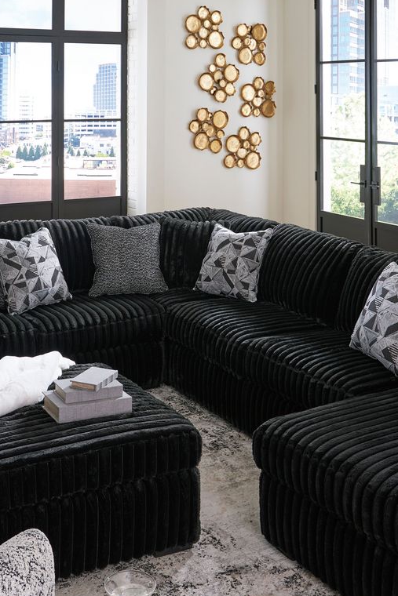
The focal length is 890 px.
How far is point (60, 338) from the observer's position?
4545 millimetres

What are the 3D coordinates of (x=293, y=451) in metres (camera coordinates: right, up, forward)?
(0.31, -0.51, 2.95)

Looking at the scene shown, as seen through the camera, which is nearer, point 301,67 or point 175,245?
point 175,245

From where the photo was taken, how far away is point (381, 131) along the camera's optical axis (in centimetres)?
655

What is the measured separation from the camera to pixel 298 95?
7337 millimetres

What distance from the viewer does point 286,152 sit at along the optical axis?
7.53m

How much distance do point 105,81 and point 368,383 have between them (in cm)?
421

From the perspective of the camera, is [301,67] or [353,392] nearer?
[353,392]

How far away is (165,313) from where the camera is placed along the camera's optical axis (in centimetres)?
490

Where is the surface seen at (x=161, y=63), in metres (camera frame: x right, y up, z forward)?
(-0.29, 1.77, 6.86)

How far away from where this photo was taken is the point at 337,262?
4.56 metres

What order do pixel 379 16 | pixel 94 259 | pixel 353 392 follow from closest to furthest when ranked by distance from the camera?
pixel 353 392 → pixel 94 259 → pixel 379 16

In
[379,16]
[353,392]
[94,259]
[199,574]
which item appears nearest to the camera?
[199,574]

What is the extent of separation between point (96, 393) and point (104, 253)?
2082mm

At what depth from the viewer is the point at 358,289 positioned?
4.29 metres

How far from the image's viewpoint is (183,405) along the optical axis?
470cm

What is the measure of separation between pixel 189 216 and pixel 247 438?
1.94m

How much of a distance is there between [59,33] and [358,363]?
4.05 m

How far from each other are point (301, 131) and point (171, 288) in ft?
8.66

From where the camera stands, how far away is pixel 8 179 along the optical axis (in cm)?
666

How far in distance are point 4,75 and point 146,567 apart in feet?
14.9

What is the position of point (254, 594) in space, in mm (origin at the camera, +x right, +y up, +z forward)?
(182, -966, 2859)
